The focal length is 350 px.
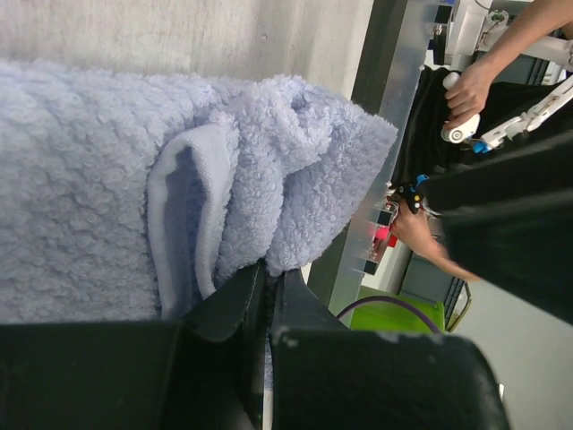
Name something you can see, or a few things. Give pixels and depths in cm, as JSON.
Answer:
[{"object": "blue towel", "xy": [89, 180], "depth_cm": 6.9}]

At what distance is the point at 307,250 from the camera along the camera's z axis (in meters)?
0.118

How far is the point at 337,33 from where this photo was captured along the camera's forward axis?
0.622 feet

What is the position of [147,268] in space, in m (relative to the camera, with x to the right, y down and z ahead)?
(-0.035, 0.013, 0.090)

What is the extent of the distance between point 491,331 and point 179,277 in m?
2.478

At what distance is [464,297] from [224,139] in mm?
2396

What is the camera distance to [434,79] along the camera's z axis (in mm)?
1045

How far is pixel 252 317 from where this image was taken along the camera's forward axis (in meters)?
0.079

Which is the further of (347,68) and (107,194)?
(347,68)

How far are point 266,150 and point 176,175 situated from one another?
0.084ft

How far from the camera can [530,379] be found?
2.032 meters

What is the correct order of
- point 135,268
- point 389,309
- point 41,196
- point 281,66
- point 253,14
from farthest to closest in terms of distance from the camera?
point 389,309
point 281,66
point 253,14
point 135,268
point 41,196

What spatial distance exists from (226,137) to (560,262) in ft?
0.292

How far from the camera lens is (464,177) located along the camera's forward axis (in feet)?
0.505

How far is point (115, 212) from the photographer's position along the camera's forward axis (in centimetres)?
7.6

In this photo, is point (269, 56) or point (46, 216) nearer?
point (46, 216)

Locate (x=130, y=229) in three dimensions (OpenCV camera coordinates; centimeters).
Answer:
(-3.6, 0.2, 8.1)

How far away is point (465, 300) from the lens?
2144 millimetres
